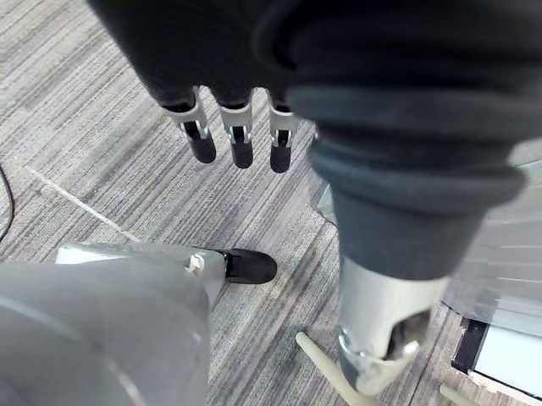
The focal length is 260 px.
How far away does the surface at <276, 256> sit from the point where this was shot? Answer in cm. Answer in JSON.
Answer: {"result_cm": 54.4}
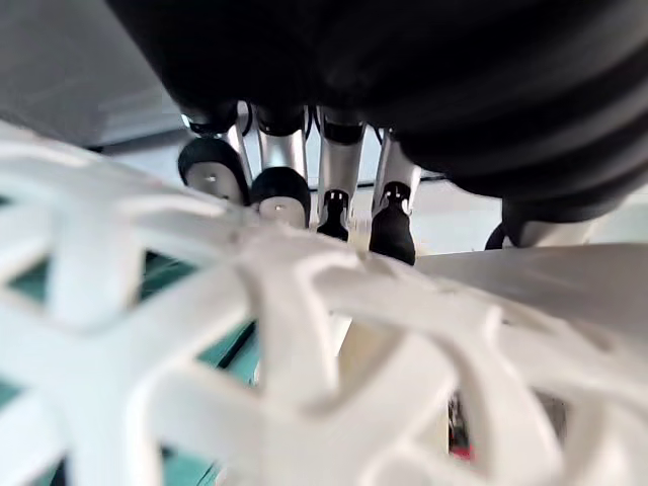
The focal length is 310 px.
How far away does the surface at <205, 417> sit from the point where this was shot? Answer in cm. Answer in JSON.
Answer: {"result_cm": 4.5}
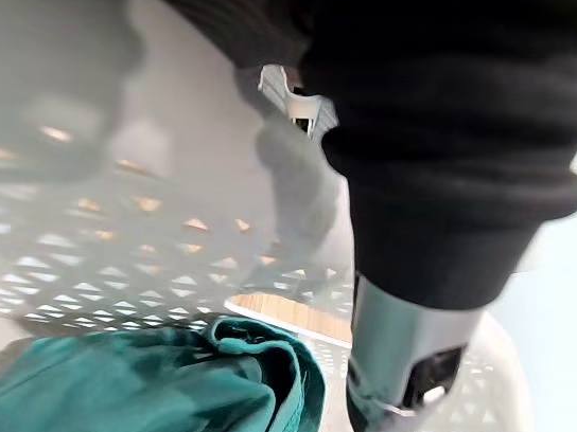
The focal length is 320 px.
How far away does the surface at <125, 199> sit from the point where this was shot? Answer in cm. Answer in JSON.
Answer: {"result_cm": 7.6}
